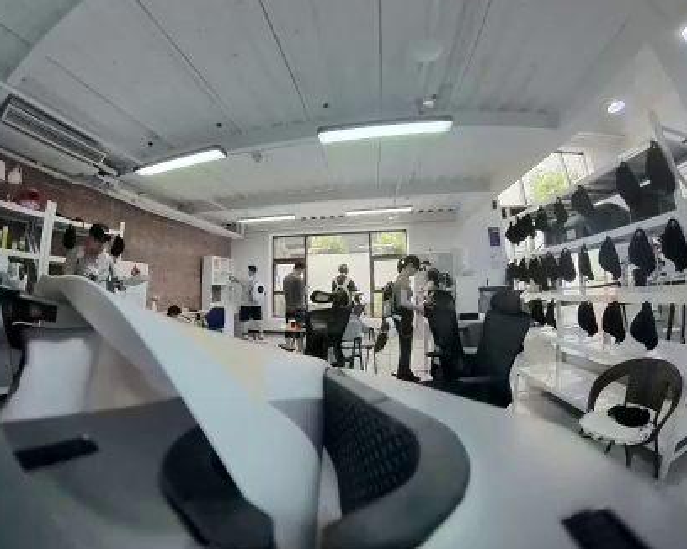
please estimate depth for the surface at (251, 258)
A: 11.36 meters
B: 24.52 meters
C: 5.27 meters
D: 2.44 meters
=> C
The surface at (330, 73) or the surface at (354, 159): which one is nearer the camera?
A: the surface at (330, 73)
B: the surface at (354, 159)
=> A
Give the depth of the surface at (265, 204) relative to the camera.
A: 4.29 meters
B: 2.36 meters
=> A
Say how far the surface at (251, 258) is from the surface at (354, 159).
A: 3.23 meters
B: 11.68 meters
C: 6.14 meters
D: 22.19 meters
=> A
Is the surface at (347, 24) set back farther from the camera than the surface at (470, 373)?
A: Yes
B: No
=> B
If you stretched a string from the surface at (470, 373) straight to the surface at (330, 73), how long would it be?
A: 2.64 meters
B: 6.51 meters
C: 10.24 meters
D: 4.14 meters
=> A
I want to know how far the surface at (265, 204) is from the surface at (489, 59).
A: 3.86 meters
B: 16.91 meters
C: 8.08 meters
D: 1.84 meters
=> A
